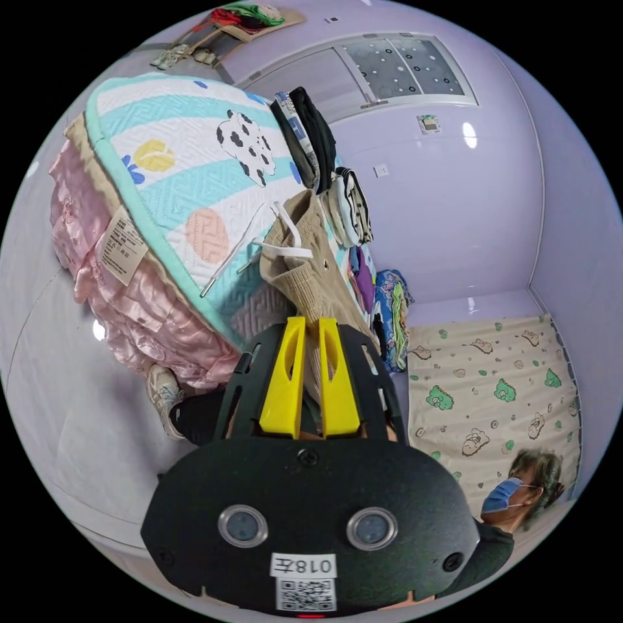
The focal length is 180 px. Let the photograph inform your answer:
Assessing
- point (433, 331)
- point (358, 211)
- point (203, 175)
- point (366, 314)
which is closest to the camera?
point (203, 175)

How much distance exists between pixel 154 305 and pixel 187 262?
0.339 feet

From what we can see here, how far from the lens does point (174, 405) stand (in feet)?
1.60

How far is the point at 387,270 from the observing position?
2038mm

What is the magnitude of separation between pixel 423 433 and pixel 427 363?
0.72m

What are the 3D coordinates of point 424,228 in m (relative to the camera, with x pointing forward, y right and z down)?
(1.631, 1.203, -0.958)

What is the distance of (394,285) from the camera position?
1.95m

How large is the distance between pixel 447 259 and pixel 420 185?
953 mm

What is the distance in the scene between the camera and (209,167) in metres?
0.20

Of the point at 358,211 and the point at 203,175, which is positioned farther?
the point at 358,211

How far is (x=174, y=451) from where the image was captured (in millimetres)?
514

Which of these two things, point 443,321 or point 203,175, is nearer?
point 203,175

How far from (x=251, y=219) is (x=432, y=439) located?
6.459ft

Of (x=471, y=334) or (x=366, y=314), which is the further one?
(x=471, y=334)

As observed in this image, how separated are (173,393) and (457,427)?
207.8cm

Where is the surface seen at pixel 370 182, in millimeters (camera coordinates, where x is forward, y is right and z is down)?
(1436, 557, -1293)

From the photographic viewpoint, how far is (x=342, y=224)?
769 millimetres

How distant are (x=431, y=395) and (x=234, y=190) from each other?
201.0 centimetres

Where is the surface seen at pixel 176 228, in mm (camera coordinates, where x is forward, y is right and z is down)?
(174, -171, -109)

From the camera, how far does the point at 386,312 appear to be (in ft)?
5.60

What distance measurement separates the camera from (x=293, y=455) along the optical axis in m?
0.05

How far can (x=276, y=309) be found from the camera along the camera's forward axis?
1.121 ft

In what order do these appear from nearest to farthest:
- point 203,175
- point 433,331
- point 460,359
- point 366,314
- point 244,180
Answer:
point 203,175
point 244,180
point 366,314
point 460,359
point 433,331
